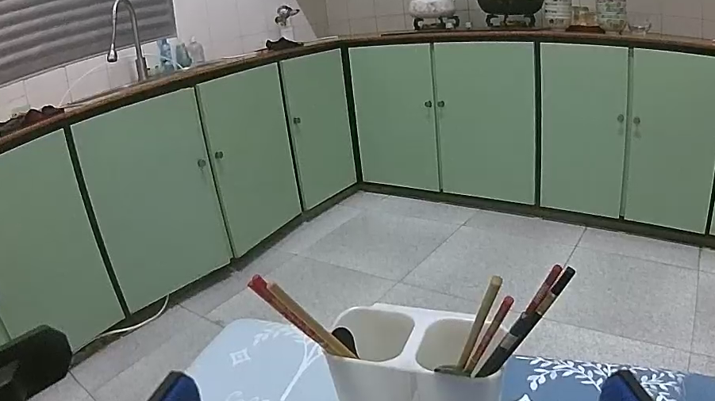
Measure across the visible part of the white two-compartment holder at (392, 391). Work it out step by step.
Real size ≈ 14.1 cm
Edge pixels: (330, 370), (500, 394)
Size in pixels = √((500 − 330)² + (394 − 370)²) = 172 px
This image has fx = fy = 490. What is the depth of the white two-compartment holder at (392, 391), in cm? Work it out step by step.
Distance from the camera = focal length × real size ÷ size in pixels = 490 × 14.1 ÷ 172 = 40.2 cm
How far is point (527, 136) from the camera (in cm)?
190.5
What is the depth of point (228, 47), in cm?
223.0
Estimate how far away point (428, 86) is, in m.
2.046
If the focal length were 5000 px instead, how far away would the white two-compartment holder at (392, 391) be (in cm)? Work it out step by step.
Distance from the camera = focal length × real size ÷ size in pixels = 5000 × 14.1 ÷ 172 = 409.9 cm
